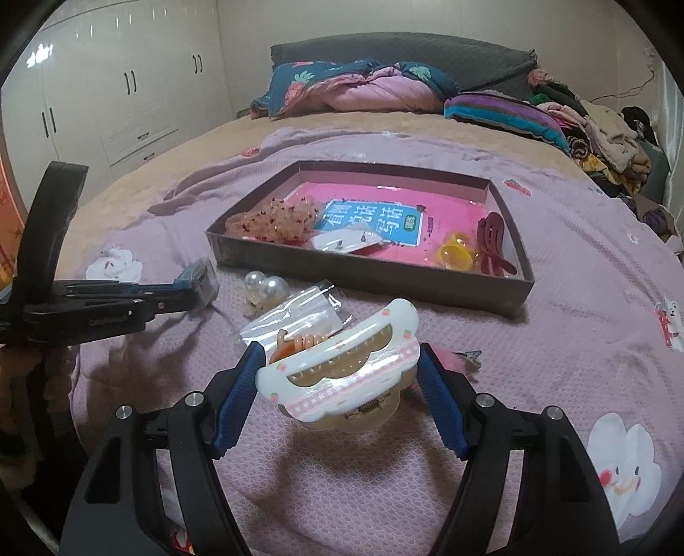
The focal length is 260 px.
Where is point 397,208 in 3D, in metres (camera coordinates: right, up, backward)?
(0.073, 0.091, -0.316)

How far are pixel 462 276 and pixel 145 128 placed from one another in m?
2.53

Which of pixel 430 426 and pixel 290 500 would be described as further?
pixel 430 426

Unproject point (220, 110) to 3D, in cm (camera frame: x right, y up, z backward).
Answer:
(-127.5, 182.3, -216.2)

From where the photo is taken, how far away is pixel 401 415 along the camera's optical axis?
14.3cm

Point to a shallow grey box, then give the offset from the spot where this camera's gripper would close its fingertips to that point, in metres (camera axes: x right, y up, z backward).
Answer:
(367,280), offset (0.020, 0.037, -0.077)

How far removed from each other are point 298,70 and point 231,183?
1.12 metres

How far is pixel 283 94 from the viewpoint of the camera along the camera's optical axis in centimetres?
109.7

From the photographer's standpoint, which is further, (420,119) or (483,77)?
(483,77)

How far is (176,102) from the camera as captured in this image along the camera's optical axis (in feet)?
5.40

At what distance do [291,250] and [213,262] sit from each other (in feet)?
0.36

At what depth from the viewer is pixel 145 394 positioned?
15.1cm

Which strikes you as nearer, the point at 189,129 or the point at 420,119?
the point at 420,119

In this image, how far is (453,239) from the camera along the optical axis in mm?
243

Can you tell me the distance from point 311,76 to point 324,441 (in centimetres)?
142.4

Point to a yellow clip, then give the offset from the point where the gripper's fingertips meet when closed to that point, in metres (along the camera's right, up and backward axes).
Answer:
(455, 255), offset (0.104, 0.060, -0.094)

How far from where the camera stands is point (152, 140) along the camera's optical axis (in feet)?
5.26

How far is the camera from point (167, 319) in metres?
0.21

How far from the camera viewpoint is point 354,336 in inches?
4.16
